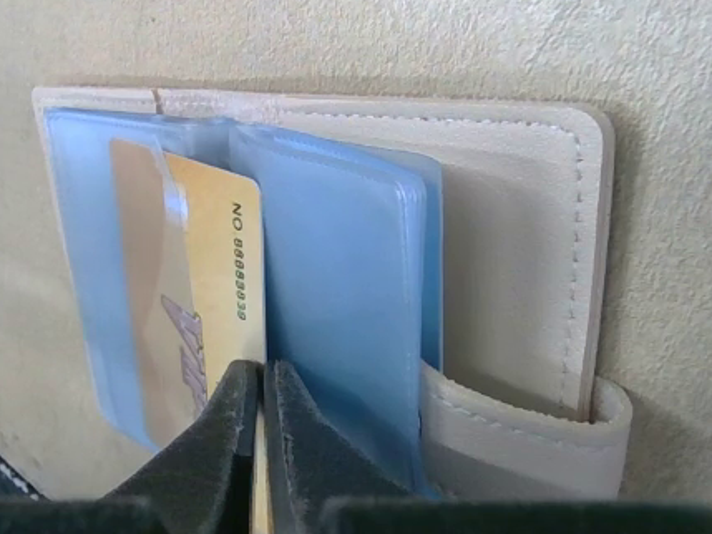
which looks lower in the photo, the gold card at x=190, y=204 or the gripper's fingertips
the gripper's fingertips
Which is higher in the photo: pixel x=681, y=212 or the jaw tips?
pixel x=681, y=212
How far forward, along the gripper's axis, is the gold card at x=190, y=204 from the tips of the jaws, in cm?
3.0
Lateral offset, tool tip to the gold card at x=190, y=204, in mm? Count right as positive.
-15
